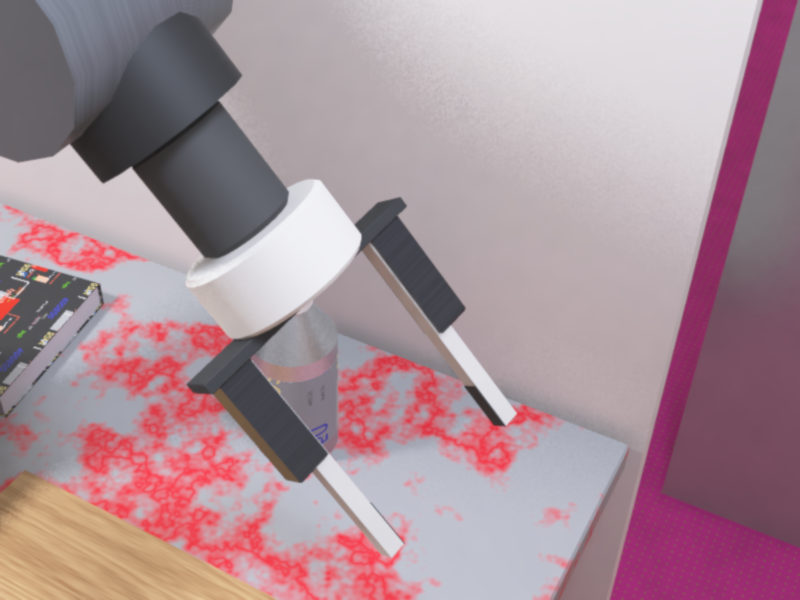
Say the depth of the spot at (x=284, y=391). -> around 0.822 m
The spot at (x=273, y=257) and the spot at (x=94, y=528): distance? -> around 0.418 m
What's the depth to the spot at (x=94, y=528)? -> around 0.827 m
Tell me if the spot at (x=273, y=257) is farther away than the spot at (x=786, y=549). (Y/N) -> N
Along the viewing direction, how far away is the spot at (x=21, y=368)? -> around 0.910 m
